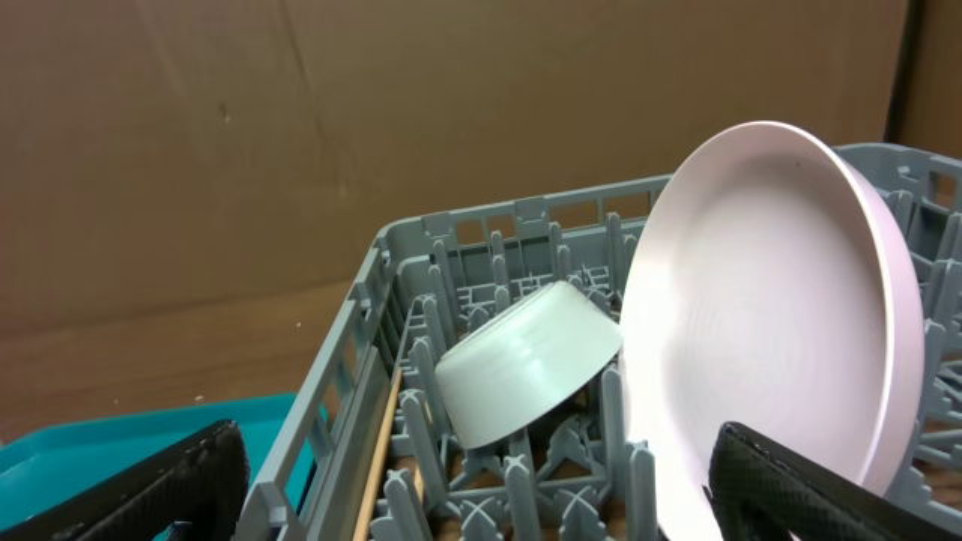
How far must the fingertips go to be at the small white bowl @ (x=522, y=362), in millimetres?
Answer:
145
does the gripper need to shift right to line up with the plate @ (x=773, y=307)
Answer:
yes
Suppose you drive the end effector forward by 91mm. Would you still come up short of the plate @ (x=773, y=307)?
Answer:
yes
